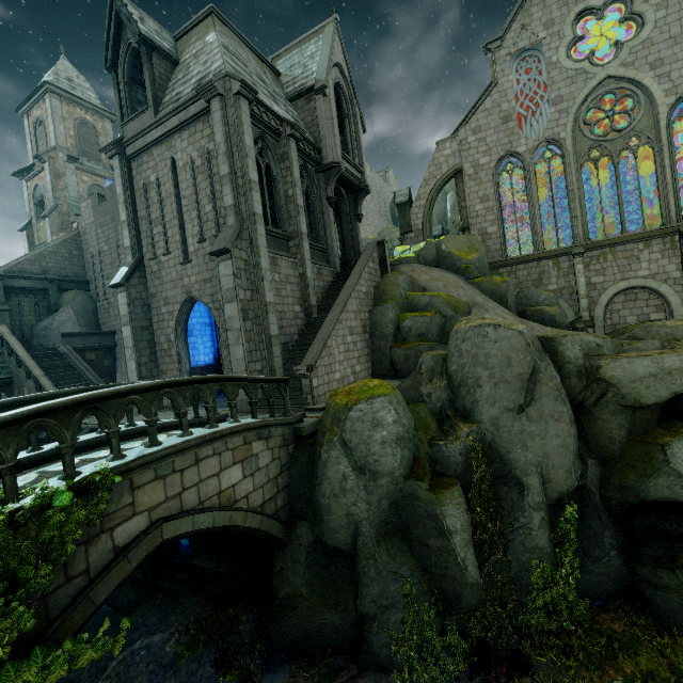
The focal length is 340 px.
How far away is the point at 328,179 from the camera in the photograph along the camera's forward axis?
1900 cm

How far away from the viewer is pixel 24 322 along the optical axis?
853 inches

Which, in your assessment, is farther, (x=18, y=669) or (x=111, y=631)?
(x=111, y=631)

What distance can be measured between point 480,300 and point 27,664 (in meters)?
18.3

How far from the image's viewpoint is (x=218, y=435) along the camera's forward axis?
7250 mm

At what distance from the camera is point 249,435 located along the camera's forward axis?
8234 mm

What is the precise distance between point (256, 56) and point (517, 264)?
1992cm

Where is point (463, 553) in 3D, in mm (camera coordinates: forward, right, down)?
(8188, 2930, 5079)

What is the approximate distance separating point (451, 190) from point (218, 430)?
4500 cm

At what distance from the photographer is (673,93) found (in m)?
18.6

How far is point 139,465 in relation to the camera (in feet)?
18.9

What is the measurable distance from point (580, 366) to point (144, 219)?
60.6 feet

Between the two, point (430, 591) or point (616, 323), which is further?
point (616, 323)

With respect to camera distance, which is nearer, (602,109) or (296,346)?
(296,346)

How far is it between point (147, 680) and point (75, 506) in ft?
27.4

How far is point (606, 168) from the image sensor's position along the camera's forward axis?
38719 mm

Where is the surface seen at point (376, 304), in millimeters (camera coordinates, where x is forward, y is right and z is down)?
(17312, 1758, -1867)

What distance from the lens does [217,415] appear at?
11.3m

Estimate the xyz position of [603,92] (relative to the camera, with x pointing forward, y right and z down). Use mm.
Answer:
(20000, 15344, -14594)

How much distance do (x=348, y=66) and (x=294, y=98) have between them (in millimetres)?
4975

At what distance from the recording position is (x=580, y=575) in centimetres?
898

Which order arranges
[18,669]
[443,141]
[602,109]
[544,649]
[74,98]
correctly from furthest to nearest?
1. [74,98]
2. [443,141]
3. [602,109]
4. [544,649]
5. [18,669]

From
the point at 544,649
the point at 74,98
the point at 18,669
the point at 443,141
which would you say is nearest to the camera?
the point at 18,669
